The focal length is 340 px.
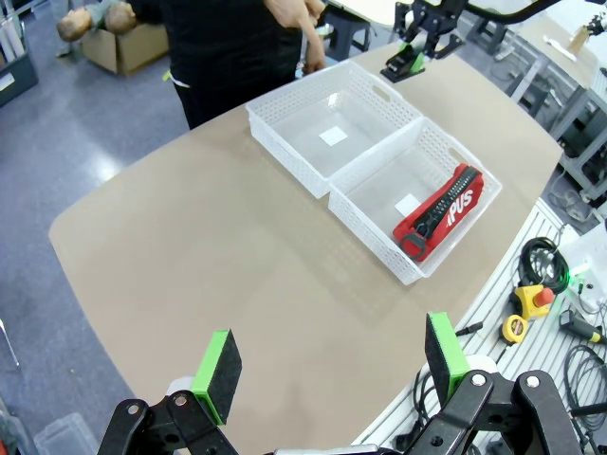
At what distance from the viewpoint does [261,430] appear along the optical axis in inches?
16.52

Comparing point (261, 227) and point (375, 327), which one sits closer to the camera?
point (375, 327)

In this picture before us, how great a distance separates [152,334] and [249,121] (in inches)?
15.88

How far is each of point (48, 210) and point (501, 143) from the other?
1.99m

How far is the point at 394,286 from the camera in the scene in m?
0.55

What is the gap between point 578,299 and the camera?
72.9 cm

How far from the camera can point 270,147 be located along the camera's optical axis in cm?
61.3

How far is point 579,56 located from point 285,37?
94.47 inches

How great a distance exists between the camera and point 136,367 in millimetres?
431

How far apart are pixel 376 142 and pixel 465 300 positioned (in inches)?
14.28

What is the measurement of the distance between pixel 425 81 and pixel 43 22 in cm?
391.3

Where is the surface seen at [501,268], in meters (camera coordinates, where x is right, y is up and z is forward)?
(0.483, -0.087, 0.756)

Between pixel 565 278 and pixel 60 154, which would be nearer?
pixel 565 278

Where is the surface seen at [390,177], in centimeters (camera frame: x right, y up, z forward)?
(16.5, 10.9, 65.3)

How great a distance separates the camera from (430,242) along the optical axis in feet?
1.72

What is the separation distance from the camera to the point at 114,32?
1.62 metres

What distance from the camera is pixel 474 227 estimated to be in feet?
2.08

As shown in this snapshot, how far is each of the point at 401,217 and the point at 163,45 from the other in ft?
7.27

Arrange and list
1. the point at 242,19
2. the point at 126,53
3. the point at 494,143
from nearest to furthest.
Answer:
1. the point at 242,19
2. the point at 494,143
3. the point at 126,53

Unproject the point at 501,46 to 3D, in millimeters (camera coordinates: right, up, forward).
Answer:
(2086, 1993, 2877)

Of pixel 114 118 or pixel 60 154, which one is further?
pixel 114 118

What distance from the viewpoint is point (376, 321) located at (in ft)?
1.70

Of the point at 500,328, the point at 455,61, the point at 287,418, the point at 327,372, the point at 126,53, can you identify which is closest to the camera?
the point at 287,418
